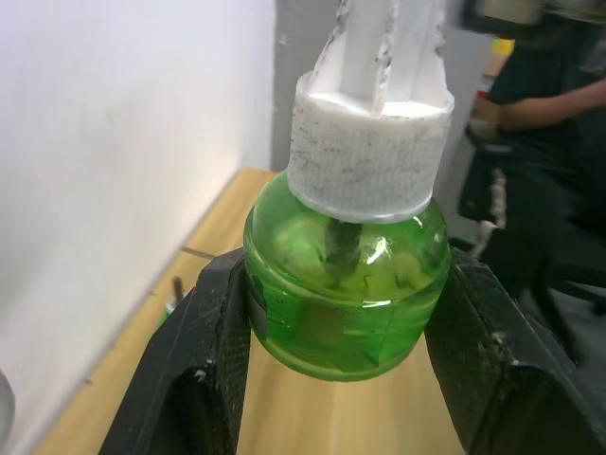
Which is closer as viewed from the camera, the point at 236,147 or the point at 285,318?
the point at 285,318

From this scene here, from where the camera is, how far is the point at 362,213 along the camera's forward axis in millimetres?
59

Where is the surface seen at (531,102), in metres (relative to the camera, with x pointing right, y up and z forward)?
(0.536, 0.289, 0.864)

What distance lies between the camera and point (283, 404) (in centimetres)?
28.7

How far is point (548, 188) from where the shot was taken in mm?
846

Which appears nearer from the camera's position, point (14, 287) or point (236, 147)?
point (14, 287)

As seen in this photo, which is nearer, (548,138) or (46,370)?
(46,370)

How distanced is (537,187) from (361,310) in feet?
3.111

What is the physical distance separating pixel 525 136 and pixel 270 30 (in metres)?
0.648

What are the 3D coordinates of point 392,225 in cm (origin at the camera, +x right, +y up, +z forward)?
(1.5, 0.0, 6.1)

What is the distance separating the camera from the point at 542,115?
85.5 centimetres

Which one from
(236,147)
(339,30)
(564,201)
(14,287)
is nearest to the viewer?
(339,30)

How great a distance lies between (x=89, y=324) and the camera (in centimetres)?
28.4

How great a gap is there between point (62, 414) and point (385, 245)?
1.012 feet

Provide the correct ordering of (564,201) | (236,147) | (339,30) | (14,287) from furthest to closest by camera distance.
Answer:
1. (564,201)
2. (236,147)
3. (14,287)
4. (339,30)

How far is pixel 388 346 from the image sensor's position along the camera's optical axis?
0.071m

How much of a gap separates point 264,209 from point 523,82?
1.018m

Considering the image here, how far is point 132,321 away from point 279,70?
1.751ft

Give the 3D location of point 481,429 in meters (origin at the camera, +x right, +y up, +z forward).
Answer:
(0.030, -0.035, 0.063)

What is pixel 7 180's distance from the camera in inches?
7.87

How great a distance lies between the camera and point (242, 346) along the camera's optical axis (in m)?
0.074

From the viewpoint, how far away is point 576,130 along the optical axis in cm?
84.6
